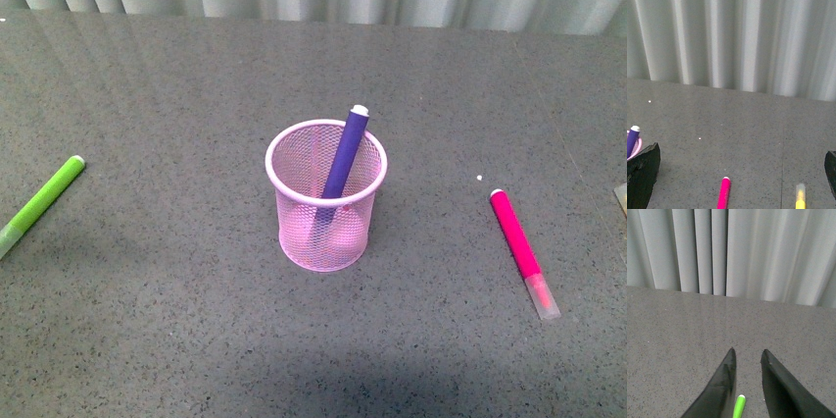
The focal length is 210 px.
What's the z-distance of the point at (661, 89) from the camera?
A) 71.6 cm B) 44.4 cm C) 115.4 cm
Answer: A) 71.6 cm
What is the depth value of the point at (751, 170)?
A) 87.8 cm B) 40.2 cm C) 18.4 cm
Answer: B) 40.2 cm
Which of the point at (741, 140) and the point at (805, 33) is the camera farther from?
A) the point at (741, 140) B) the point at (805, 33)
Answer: B) the point at (805, 33)
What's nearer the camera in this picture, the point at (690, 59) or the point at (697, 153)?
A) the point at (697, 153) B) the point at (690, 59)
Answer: A) the point at (697, 153)
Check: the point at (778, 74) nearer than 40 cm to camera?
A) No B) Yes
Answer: A) No
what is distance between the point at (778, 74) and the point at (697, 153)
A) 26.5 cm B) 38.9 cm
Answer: B) 38.9 cm
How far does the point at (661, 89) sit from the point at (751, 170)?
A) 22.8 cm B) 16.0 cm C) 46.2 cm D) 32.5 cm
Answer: C) 46.2 cm
